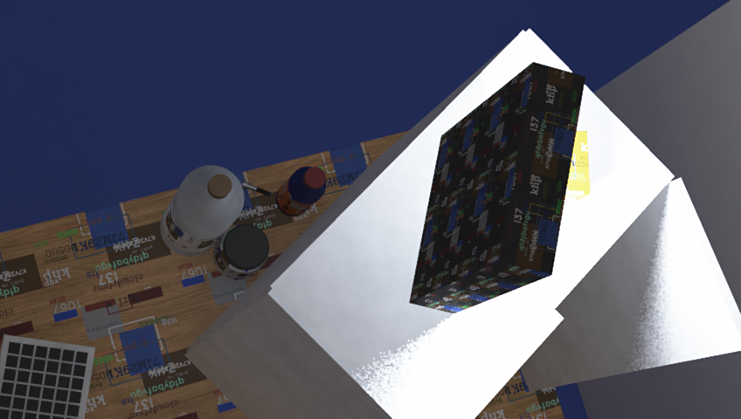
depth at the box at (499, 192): 1.31 m
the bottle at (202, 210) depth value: 1.93 m
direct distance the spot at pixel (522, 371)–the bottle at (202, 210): 0.62 m
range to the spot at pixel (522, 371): 2.27 m
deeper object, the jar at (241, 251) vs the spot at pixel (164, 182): The spot at pixel (164, 182)
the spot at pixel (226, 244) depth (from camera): 2.10 m
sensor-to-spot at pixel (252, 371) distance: 1.86 m
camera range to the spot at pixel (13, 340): 2.08 m
